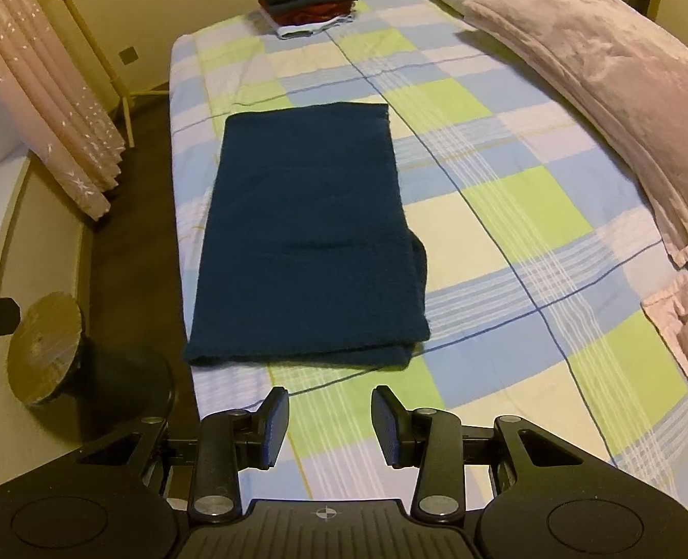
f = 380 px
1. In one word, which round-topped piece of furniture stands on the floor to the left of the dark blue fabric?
Stool
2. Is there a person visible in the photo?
No, there is not.
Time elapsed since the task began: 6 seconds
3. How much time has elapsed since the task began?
Six seconds have elapsed since the task began.
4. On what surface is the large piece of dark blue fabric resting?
A bed with a checked cover
5. Checking: how far is the point at 599,85 from my camera right now? Tell me briefly.
Around 0.519 metres.
